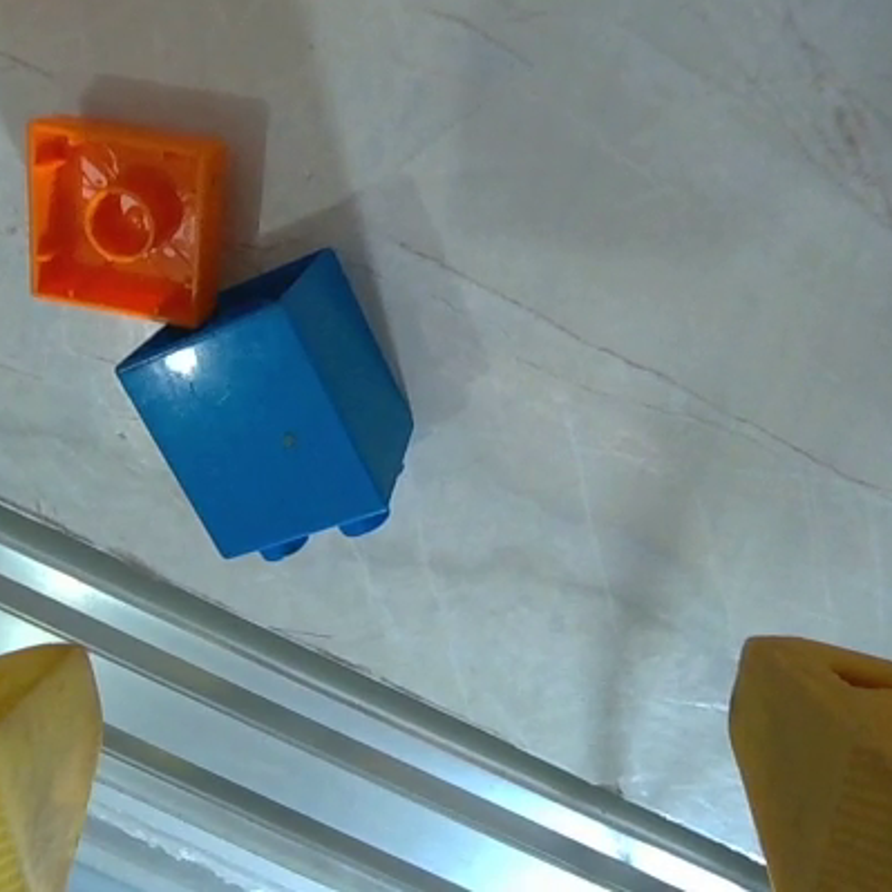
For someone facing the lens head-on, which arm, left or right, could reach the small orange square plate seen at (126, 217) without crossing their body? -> right
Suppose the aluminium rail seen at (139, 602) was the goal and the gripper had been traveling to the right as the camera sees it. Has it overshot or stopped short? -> overshot
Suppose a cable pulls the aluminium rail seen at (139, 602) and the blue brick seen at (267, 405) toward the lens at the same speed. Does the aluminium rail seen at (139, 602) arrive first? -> no
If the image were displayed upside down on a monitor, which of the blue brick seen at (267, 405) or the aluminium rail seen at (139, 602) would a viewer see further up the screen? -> the aluminium rail
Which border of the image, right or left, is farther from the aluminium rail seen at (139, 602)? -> right
